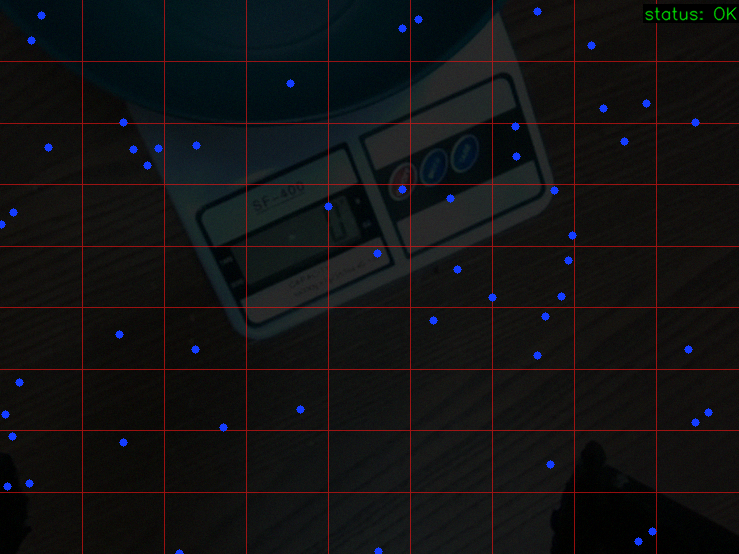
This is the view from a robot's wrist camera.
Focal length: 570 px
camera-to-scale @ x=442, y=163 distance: 24.2 cm
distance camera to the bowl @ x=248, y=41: 20.3 cm
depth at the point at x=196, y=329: 24.6 cm
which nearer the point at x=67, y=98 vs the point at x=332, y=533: the point at x=67, y=98
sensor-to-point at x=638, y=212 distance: 28.1 cm
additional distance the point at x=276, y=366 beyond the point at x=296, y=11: 4.9 cm
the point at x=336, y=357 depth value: 25.9 cm
